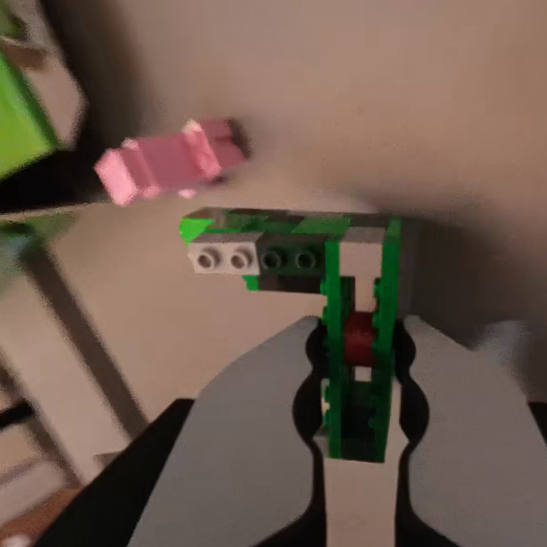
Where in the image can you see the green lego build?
(357, 376)

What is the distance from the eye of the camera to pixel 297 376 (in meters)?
0.10

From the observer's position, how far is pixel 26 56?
18.6 cm

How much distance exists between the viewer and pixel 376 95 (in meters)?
0.13

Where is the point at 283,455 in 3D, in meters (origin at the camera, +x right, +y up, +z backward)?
(0.002, -0.032, -0.078)

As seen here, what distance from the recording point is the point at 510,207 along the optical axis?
115mm

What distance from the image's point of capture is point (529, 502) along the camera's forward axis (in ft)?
0.20

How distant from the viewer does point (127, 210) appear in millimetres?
235

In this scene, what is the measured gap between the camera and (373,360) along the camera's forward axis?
0.387ft

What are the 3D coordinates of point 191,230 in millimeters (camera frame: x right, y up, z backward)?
(-20, 10, -132)

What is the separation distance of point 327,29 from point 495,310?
90 millimetres

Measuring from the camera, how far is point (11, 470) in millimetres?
3248
